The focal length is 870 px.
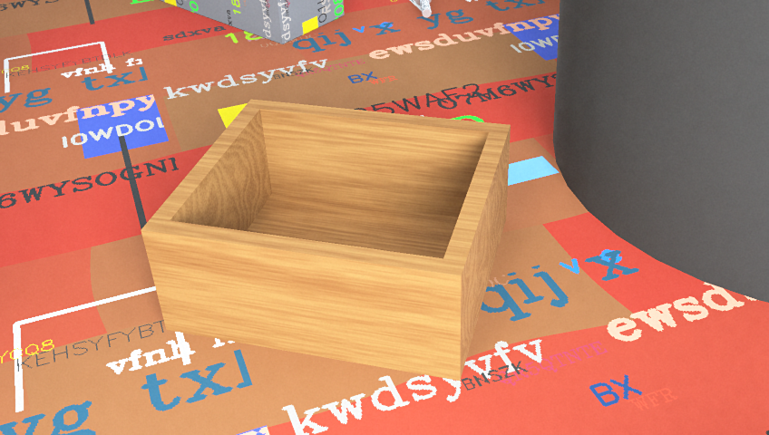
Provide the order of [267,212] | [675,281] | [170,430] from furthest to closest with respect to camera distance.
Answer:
[267,212] > [675,281] > [170,430]

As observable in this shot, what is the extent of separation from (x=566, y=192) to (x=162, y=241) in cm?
15.1

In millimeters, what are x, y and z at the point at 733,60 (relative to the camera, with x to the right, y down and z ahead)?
(94, -42, 235)

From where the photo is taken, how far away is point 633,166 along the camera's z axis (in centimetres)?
28.0

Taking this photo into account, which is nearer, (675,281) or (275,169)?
(675,281)

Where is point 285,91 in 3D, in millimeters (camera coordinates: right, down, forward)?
(-45, -57, 398)

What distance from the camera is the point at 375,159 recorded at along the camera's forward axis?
303 millimetres

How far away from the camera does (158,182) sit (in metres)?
0.340

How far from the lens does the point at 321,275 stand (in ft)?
0.784

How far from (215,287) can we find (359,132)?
0.078 m

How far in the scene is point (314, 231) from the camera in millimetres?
304

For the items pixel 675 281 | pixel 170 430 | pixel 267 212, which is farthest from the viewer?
pixel 267 212

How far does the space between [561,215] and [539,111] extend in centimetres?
7.6

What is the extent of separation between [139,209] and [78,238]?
2.5 cm

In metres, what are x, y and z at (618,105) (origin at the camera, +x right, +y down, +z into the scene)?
(0.074, -0.035, 0.276)

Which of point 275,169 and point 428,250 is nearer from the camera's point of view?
point 428,250

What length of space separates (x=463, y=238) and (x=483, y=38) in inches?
8.71

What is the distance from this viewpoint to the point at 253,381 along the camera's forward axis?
251 mm

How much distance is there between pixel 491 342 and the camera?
260 mm

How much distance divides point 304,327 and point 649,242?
0.389ft

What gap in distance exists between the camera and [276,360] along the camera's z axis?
25.8 centimetres

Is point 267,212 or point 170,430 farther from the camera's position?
point 267,212

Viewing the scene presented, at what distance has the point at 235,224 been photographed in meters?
0.296
